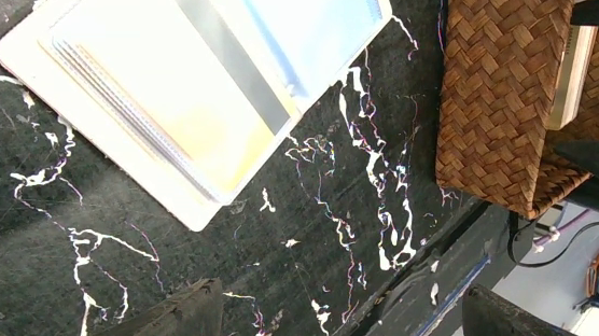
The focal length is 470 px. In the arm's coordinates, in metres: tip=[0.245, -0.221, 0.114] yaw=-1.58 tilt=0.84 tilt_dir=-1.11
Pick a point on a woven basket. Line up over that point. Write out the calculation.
Woven basket: pixel (499, 164)
Where the gripper would land: (190, 197)
Offset right in the picture ≈ 0.185 m
Offset up in the picture ≈ -0.022 m (measured in the arm's xy plane; from this camera angle, the point appears above the landing spot)
Picture right, in the arm's axes = (cos(yaw), sin(yaw)) = (cos(-1.58), sin(-1.58)) = (-0.009, -1.000)
Picture up, in the arm's axes = (-sin(yaw), cos(yaw)) = (1.000, -0.009)
Move = offset right · picture right + offset up · picture up = 0.185 · (-0.009, -1.000) + (-0.022) · (1.000, -0.009) = (-0.024, -0.185) m
Goal = tip + move = (0.245, -0.221) + (-0.024, -0.185) = (0.221, -0.406) m
Distance to move = √((-0.024)² + (-0.185)²) = 0.187 m
Lined up before moving (within 0.02 m)? 0.187 ≥ 0.02, so no
